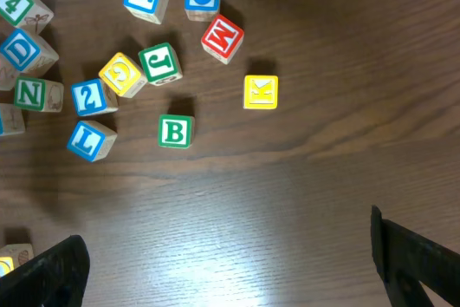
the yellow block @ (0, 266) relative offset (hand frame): Left 229 millimeters, down 158 millimeters, forward 138 millimeters
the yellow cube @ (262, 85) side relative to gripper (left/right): Right
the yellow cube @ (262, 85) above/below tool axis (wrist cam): Up 17 millimeters
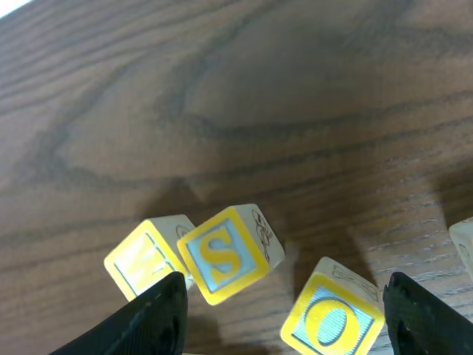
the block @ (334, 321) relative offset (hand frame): Right 19 millimeters, down 25 millimeters, forward 10 millimeters
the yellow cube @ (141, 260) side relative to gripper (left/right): Left
